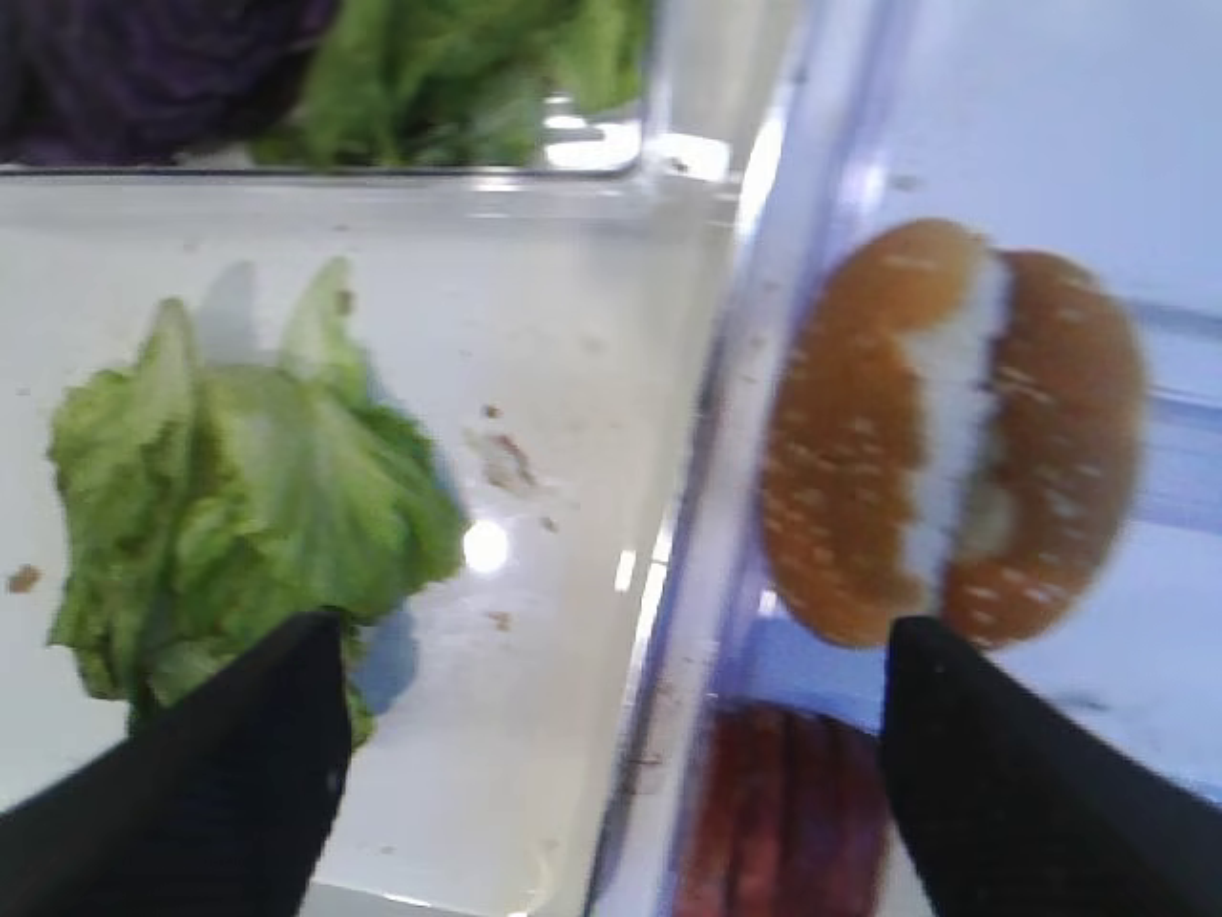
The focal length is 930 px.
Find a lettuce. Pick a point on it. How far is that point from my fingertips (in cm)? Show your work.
Where the fingertips would meet: pixel (614, 687), depth ≈ 11.9 cm
Lettuce: pixel (239, 497), depth ≈ 24.3 cm
Ahead = object depth − fingertip depth = 24.3 − 11.9 = 12.4 cm
Right of the fingertips ≈ -9.7 cm
Down from the fingertips ≈ -1.5 cm
Straight-line distance = √(ahead² + right² + down²) = √(12.4² + (-9.7)² + (-1.5)²) = 15.8 cm
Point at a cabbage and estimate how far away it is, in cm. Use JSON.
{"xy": [125, 81], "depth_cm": 23.1}
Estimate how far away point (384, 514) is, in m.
0.25
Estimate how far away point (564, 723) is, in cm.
27.9
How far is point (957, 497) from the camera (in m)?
0.17
